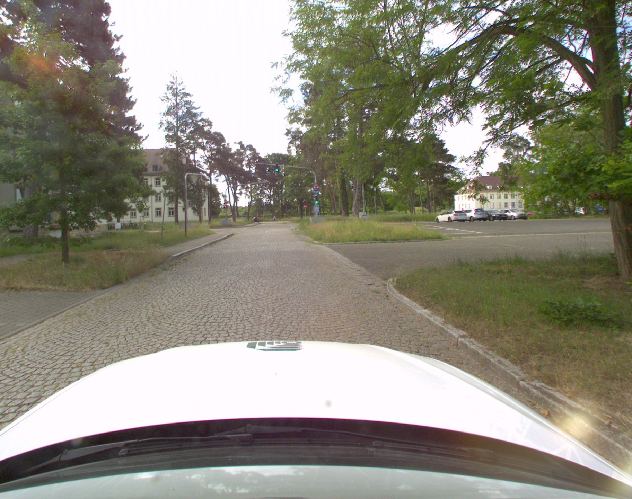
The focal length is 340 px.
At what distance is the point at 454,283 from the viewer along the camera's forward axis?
20.1 ft

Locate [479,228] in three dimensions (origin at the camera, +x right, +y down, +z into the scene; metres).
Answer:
(10.93, -1.56, 24.94)

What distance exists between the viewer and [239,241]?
67.0 feet

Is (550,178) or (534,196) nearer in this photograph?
(550,178)

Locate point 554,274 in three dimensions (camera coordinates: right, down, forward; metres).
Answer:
(4.32, 0.40, 7.01)

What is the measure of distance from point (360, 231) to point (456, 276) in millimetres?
12177

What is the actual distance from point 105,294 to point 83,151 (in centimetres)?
553

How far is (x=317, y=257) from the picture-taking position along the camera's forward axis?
1222 centimetres

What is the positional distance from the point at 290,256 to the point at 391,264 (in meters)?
3.66

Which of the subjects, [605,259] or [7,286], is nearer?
[605,259]

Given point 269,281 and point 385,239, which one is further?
point 385,239

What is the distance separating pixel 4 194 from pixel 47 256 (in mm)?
15481

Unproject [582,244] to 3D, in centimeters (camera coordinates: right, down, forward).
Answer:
(588, -17, 854)

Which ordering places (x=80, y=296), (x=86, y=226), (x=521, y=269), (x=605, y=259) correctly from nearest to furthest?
(x=605, y=259)
(x=80, y=296)
(x=521, y=269)
(x=86, y=226)

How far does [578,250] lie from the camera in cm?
865

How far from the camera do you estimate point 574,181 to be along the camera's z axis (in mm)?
3309

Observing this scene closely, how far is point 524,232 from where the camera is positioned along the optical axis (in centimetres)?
2181

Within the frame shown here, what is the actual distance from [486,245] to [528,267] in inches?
280

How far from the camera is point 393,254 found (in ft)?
41.2

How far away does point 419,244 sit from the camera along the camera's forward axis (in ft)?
51.2

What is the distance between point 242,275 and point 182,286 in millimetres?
1594

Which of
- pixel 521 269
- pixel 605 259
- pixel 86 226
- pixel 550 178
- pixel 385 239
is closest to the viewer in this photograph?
pixel 550 178

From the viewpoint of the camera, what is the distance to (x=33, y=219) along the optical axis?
9839 mm
